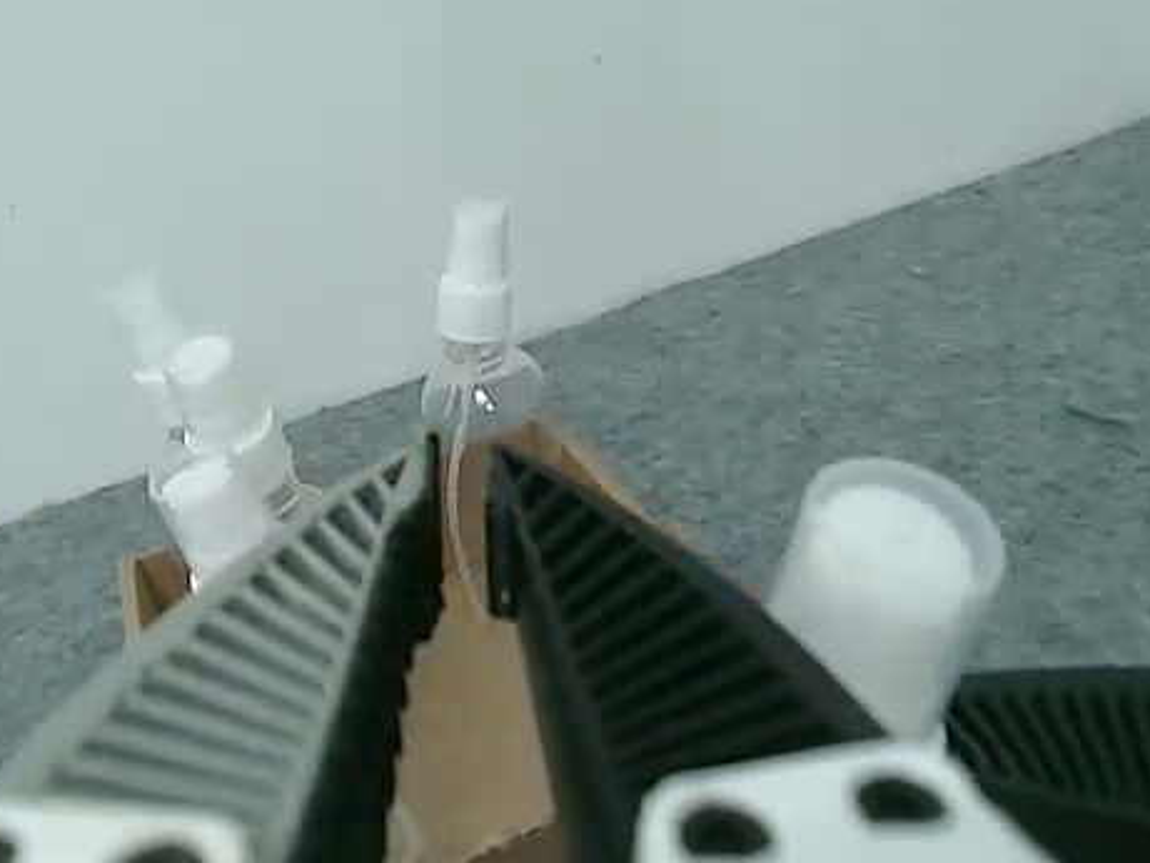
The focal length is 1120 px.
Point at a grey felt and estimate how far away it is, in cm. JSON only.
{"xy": [1101, 332], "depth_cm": 51.5}
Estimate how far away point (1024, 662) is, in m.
0.347
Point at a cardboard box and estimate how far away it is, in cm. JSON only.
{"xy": [475, 789], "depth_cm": 32.9}
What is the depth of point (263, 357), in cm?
51.9
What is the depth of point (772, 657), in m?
0.089
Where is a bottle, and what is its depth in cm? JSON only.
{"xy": [487, 382], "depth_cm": 35.6}
